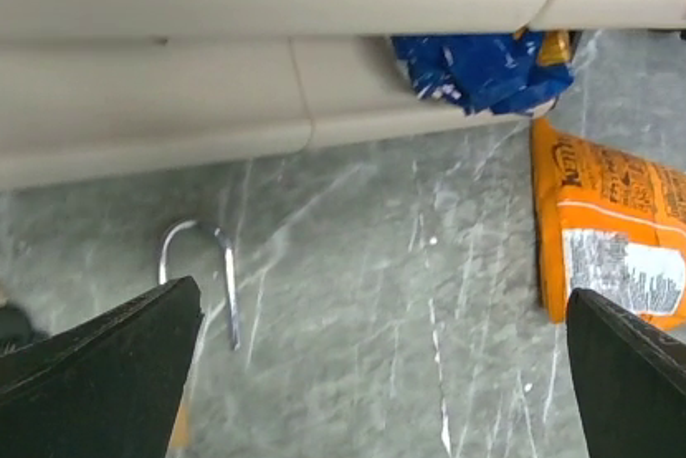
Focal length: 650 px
**Question:** The key seen at <4, 326> is how far from the camera? Answer in a sentence.
**Answer:** I'd estimate 31.2 centimetres.

**Question:** Which way should the end effector shift to line up with the key seen at <4, 326>, left or right? Tell me briefly.
**Answer:** Looks like left.

